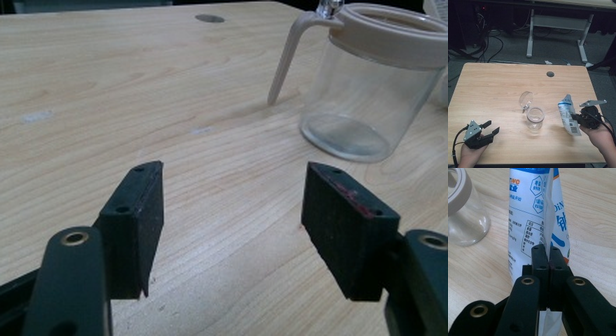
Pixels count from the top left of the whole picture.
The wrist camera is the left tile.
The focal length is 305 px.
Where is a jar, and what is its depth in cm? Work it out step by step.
Position in the image: (373, 84)
Endpoints: (293, 25), (419, 108)
Apparent size = √((419 − 293)² + (108 − 25)²) = 151 px
Physical size ≈ 10.3 cm
Distance from the camera = focal length × physical size / apparent size = 305 × 10.3 / 151 = 20.8 cm
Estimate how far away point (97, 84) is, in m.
0.281
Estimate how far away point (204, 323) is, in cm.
12.8
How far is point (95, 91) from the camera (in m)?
0.271
